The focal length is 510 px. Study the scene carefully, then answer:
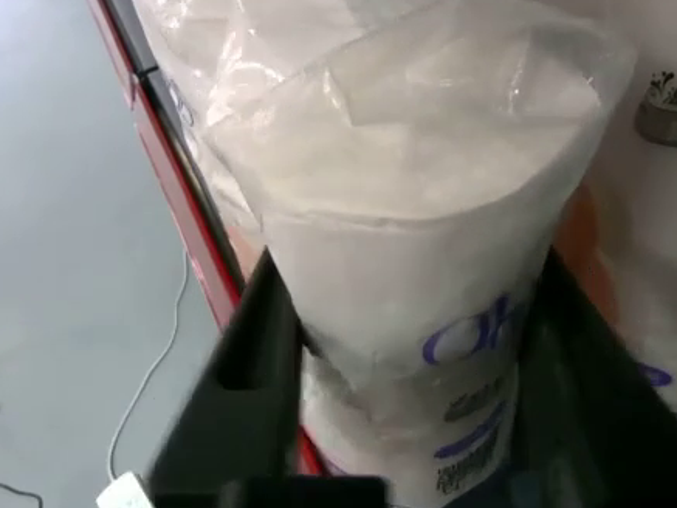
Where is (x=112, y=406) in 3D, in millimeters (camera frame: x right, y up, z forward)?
(-560, -378, 1275)

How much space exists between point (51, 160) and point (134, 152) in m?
0.28

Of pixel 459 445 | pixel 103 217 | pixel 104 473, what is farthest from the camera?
pixel 103 217

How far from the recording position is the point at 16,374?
139.4cm

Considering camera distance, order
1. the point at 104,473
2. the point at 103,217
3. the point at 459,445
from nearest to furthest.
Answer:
the point at 459,445 < the point at 104,473 < the point at 103,217

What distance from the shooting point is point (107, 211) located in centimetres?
163.3

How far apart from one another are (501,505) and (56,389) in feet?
4.69

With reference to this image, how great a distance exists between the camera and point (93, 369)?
1.35 meters

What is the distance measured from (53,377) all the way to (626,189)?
5.014 ft

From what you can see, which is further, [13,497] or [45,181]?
[45,181]

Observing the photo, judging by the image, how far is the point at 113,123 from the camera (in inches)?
71.86

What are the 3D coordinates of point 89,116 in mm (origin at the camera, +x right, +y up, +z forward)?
(-888, 489, 1841)

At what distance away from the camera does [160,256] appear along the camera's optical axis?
151.6 cm

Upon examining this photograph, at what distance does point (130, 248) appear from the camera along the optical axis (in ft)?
5.08

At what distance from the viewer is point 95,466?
1.20m

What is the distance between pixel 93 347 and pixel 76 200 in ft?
1.78

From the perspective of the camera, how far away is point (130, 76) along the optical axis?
1.561 feet

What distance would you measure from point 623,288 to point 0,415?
1582mm

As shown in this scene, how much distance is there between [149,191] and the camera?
1.66 meters

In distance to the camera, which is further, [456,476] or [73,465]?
[73,465]

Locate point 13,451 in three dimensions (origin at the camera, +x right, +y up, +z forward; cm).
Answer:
(-80.0, -48.7, 127.5)

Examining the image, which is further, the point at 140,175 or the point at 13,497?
the point at 140,175

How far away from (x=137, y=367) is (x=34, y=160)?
91.7cm
